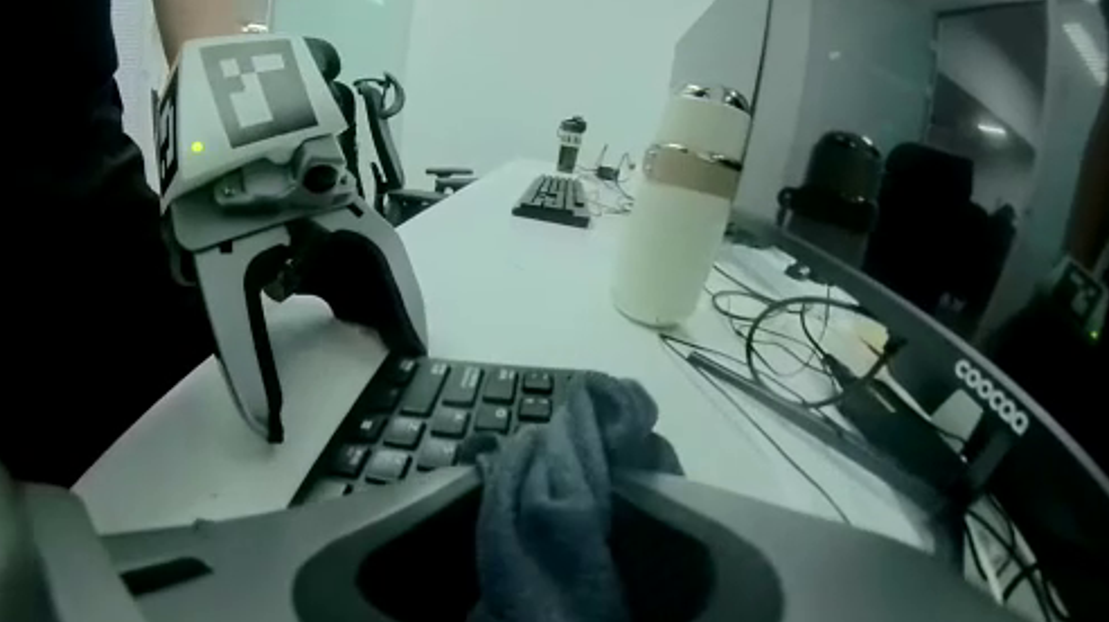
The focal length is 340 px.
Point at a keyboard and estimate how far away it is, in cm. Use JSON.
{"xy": [535, 206], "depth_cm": 57.8}
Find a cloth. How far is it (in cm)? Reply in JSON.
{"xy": [571, 593], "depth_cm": 8.7}
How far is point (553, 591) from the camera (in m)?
0.087
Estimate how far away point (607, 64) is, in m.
1.815
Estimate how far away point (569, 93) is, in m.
1.910
